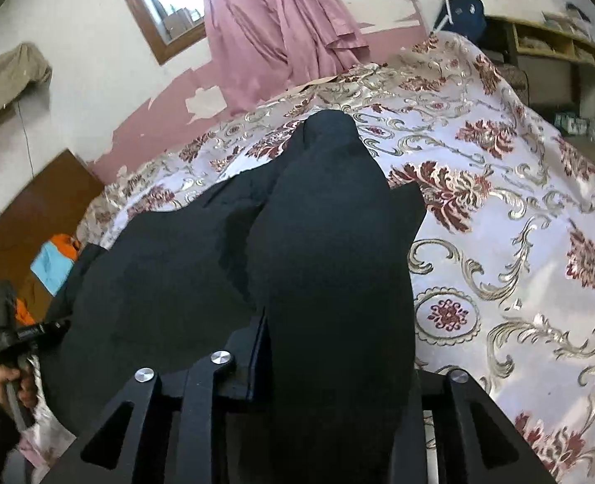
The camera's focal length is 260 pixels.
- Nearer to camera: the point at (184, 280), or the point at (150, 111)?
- The point at (184, 280)
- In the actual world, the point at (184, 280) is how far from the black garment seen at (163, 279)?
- ~2.0 centimetres
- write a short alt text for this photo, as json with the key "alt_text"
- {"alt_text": "black cloth held up by grippers above a bed with an ornate floral cover"}
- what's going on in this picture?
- a piece of black cloth is being held up by grippers over a bed with a white, red and gold patterned cover, with pink fabric hanging by a worn wall behind it.
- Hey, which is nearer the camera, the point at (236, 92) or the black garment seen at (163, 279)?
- The black garment seen at (163, 279)
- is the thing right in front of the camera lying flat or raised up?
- raised up
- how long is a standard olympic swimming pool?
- an olympic pool is 50 metres long.
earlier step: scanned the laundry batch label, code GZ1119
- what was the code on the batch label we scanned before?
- GZ1119
